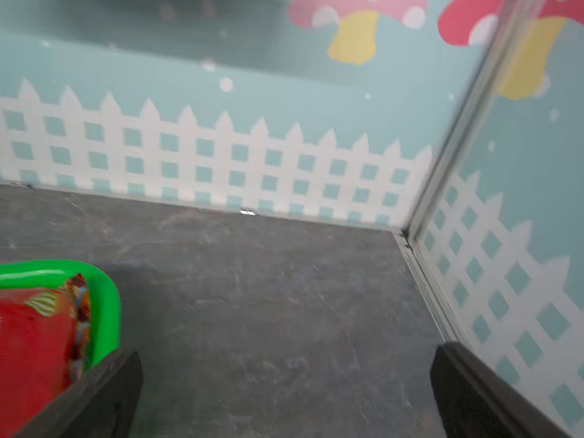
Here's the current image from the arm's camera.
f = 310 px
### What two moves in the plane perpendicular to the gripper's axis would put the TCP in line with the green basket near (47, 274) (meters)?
Left 0.228 meters, down 0.109 meters.

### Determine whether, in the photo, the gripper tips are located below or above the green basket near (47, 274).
Below.

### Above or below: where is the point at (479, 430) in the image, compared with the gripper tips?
Below.

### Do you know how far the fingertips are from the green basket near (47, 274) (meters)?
0.304 meters.

